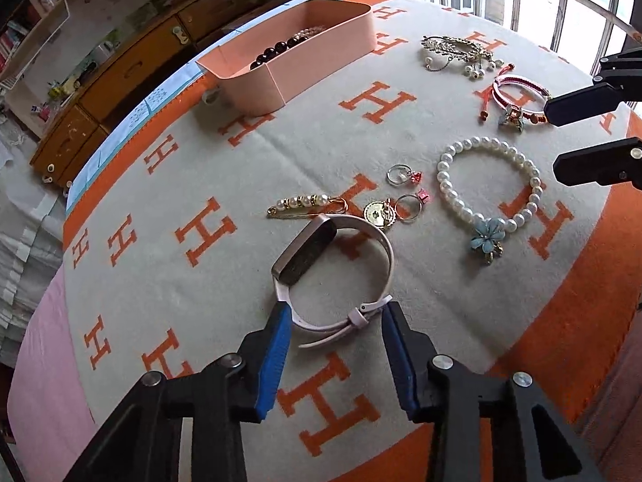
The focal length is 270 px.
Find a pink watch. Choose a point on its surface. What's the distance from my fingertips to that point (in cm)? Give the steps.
Where the fingertips would meet: pixel (332, 312), depth ≈ 13.1 cm
Pink watch: pixel (310, 243), depth ≈ 14.5 cm
Ahead = object depth − fingertip depth = 14.5 − 13.1 = 1.4 cm
Right of the fingertips ≈ -1.1 cm
Down from the fingertips ≈ -3.3 cm
Distance = √(ahead² + right² + down²) = √(1.4² + (-1.1)² + (-3.3)²) = 3.7 cm
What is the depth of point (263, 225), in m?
0.180
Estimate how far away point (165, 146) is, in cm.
25.8
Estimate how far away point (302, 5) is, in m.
0.255
